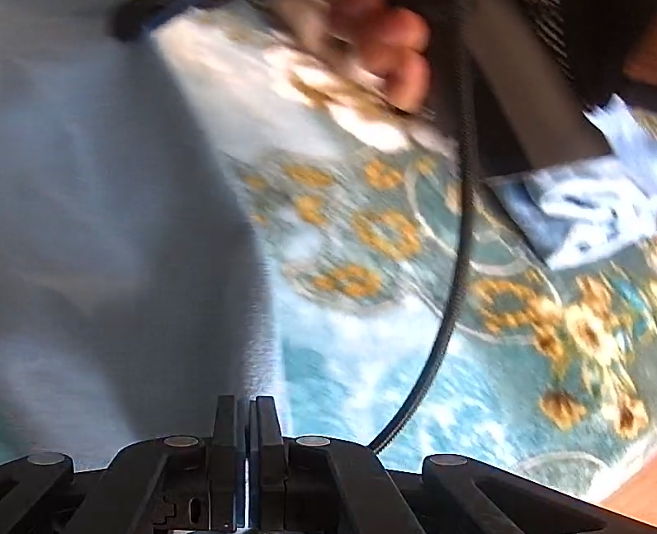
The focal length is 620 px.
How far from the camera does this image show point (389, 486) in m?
0.088

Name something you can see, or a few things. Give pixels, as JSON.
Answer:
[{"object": "black cable", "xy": [465, 214]}]

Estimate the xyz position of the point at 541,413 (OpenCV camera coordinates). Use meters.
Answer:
(0.106, 0.071, 0.286)

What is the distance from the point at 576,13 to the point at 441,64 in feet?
0.160

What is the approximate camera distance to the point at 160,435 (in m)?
0.196

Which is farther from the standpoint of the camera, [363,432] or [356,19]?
[363,432]

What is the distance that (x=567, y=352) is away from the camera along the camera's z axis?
1.057 feet

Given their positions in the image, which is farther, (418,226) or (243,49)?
(243,49)

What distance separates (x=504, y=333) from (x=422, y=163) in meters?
0.127

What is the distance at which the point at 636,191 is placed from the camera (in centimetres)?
41.5

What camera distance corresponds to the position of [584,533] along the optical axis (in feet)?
0.234

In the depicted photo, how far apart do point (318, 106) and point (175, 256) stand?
0.177m

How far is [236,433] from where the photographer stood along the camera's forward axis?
0.389ft

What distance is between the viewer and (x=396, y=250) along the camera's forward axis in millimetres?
317

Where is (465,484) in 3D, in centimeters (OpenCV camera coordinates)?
(2.2, 3.3, 8.9)

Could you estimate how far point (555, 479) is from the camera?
0.265 metres

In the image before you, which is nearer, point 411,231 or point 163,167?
point 163,167

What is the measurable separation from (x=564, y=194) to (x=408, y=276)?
0.125m
